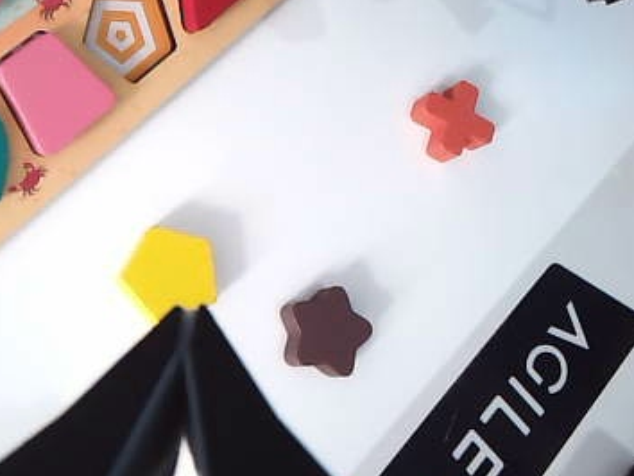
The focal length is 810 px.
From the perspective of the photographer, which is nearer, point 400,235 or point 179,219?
point 179,219

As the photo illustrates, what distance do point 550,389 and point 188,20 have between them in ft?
0.79

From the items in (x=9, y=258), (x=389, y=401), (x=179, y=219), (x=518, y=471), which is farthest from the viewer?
(x=518, y=471)

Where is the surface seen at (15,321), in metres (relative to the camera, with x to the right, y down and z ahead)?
(-0.098, 0.027, 0.258)

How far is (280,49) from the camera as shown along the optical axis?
0.32m

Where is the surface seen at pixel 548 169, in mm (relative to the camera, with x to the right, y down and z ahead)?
(100, -30, 366)

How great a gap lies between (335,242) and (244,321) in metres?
0.05

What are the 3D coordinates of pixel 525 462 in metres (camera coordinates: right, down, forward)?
(0.093, 0.101, 0.384)

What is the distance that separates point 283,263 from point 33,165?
0.10 metres

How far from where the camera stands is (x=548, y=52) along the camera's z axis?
37.7cm

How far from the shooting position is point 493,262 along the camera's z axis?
345mm

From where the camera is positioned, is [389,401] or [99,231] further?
[389,401]

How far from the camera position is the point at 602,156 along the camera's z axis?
15.00 inches

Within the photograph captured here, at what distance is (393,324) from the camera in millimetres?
320

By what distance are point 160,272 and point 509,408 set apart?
0.19 m

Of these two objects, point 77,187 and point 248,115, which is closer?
point 77,187

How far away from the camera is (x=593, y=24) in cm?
39.2

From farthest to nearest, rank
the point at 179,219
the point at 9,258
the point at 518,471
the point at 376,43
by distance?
the point at 518,471, the point at 376,43, the point at 179,219, the point at 9,258

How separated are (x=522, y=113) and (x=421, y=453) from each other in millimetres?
154

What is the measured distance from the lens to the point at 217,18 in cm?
29.6

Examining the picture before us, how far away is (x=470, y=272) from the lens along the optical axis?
339 mm

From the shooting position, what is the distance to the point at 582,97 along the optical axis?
38.2 centimetres

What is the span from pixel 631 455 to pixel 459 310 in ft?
0.46
